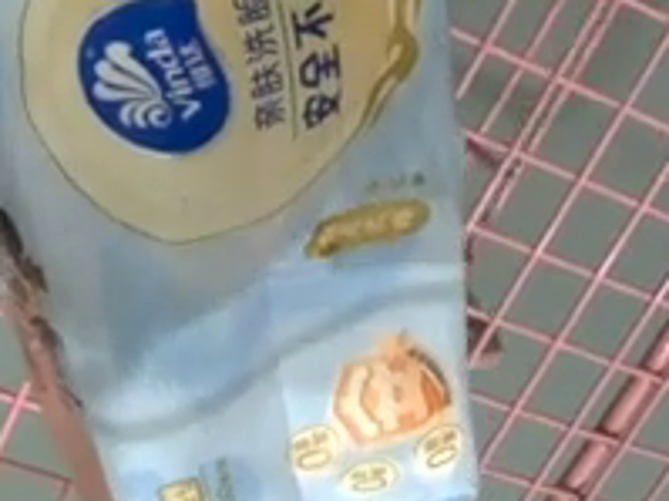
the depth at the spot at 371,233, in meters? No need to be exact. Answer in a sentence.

The camera is separated from the spot at 371,233 by 0.17 m.

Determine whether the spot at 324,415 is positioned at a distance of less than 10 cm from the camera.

No.

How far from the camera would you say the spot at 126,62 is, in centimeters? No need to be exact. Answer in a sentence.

The estimated depth of the spot at 126,62 from the camera is 14 cm.

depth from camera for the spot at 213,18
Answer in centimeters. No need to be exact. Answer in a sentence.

In camera coordinates, the spot at 213,18 has a depth of 14 cm.

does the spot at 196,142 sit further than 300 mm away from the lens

No.

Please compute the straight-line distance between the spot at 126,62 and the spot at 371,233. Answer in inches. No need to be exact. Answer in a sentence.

The estimated distance from the spot at 371,233 to the spot at 126,62 is 2 in.

